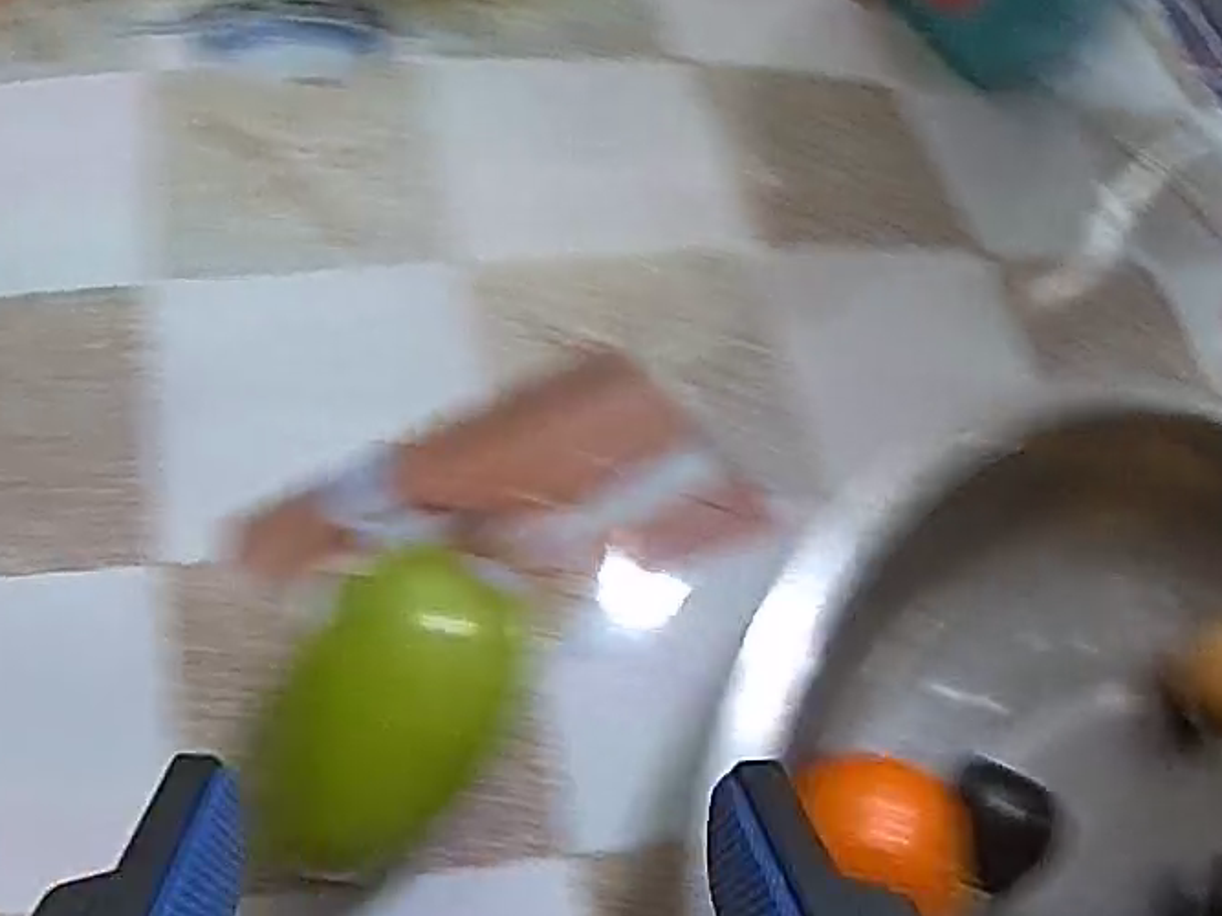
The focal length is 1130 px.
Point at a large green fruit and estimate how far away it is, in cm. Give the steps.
Pixel: (389, 711)
Edges: (286, 869), (479, 575)
Span in pixels = sqrt((479 - 286)**2 + (869 - 575)**2) = 352 px
True span ~ 5.5 cm
Distance = focal length * true span / span in pixels = 1130 * 5.5 / 352 = 17.7 cm
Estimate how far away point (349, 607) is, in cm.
17.4
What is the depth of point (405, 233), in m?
0.240
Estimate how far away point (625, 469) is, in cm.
22.3
